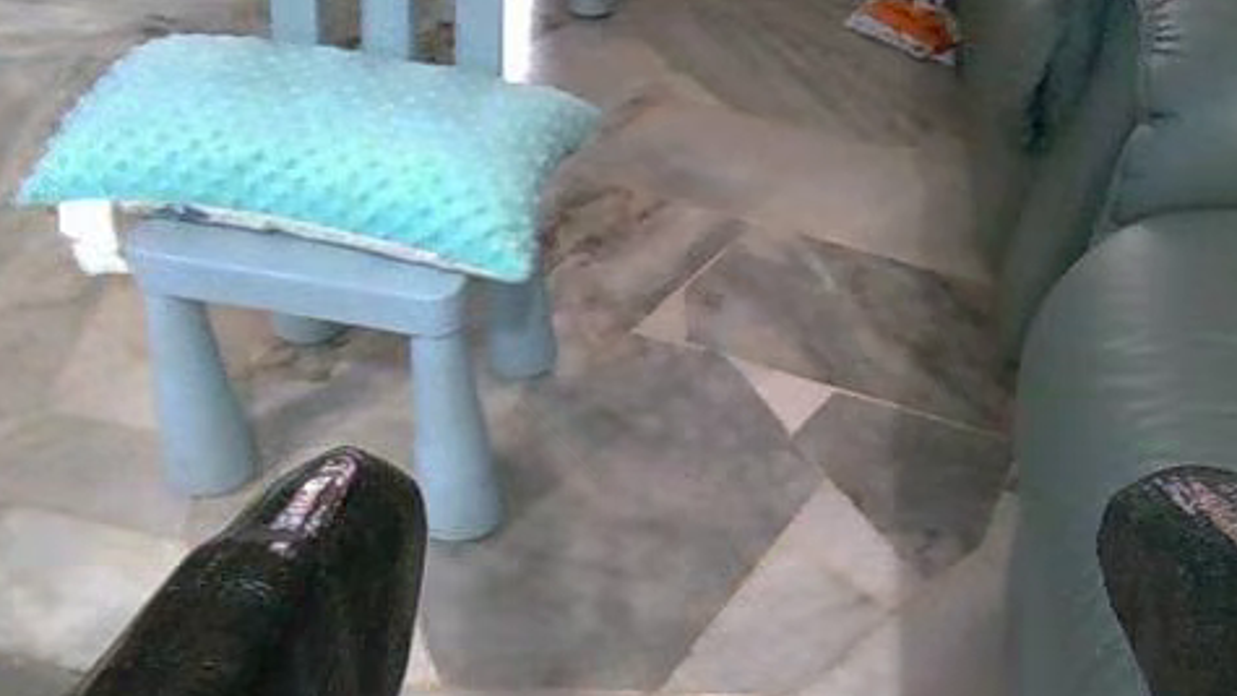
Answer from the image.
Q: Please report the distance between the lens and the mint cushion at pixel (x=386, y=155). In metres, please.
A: About 0.812 metres
